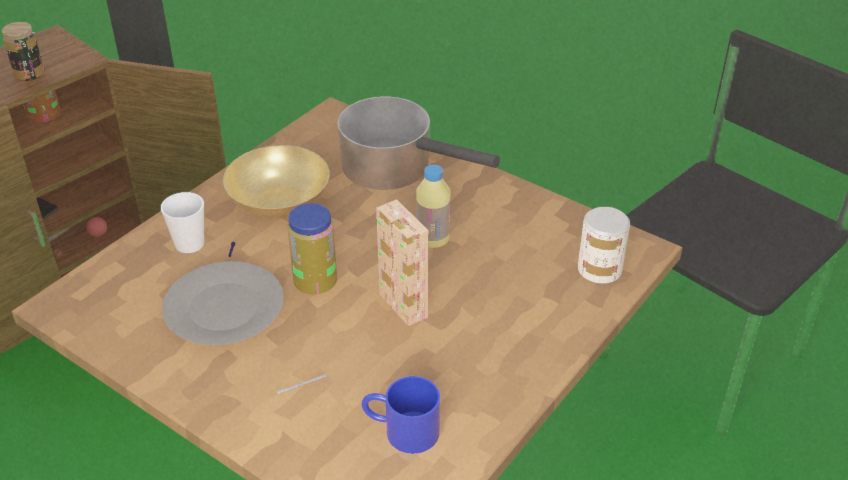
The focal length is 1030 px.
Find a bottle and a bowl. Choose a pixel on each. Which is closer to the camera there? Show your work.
Bottle: at (434, 206), depth ≈ 171.4 cm
Bowl: at (276, 180), depth ≈ 190.5 cm
Comparison: 171.4 < 190.5
Answer: bottle
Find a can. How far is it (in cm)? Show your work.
Position in the image: (603, 244)
Edge pixels: (597, 282), (609, 207)
Span in pixels = √((609 - 597)² + (282 - 207)²) = 76 px
True span ≈ 12.5 cm
Distance = focal length × true span / span in pixels = 1030 × 12.5 / 76 = 169.4 cm
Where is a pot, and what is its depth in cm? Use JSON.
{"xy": [392, 131], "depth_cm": 200.6}
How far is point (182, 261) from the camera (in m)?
1.75
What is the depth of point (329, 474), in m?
1.41
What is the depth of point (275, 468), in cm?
142.1
